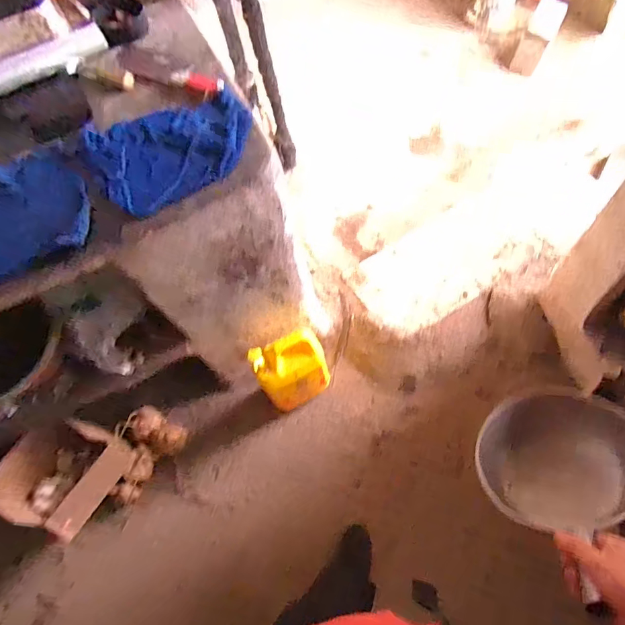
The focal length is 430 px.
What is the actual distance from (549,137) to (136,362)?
1781mm

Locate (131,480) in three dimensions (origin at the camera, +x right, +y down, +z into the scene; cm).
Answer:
(-49.3, 46.9, 120.4)

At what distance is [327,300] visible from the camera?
1.42 m

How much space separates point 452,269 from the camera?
140.3 centimetres

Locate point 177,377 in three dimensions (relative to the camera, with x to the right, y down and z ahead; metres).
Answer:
(-0.387, 0.199, 1.293)

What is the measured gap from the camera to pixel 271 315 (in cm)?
116.0

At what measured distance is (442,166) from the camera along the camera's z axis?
5.545 ft

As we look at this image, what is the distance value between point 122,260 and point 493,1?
2059 millimetres

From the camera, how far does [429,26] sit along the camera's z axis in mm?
2326

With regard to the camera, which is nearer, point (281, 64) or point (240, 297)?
point (240, 297)

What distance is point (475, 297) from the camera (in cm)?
132.4

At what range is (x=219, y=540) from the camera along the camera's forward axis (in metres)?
1.17

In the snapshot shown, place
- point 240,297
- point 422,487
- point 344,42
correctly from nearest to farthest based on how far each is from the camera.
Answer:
point 240,297 → point 422,487 → point 344,42

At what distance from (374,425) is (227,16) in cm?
112.6

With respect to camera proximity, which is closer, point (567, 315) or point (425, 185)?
point (567, 315)

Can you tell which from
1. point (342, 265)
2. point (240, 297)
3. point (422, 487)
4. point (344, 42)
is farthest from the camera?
point (344, 42)

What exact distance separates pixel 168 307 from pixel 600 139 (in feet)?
5.82

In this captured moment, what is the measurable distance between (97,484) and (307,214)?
107.3cm

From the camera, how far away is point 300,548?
116.4cm

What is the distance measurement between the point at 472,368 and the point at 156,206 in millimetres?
952

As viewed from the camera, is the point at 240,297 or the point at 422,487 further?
the point at 422,487

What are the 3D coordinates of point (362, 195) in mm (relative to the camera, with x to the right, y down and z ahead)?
(198, -434, 1667)

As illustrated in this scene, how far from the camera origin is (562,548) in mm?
413
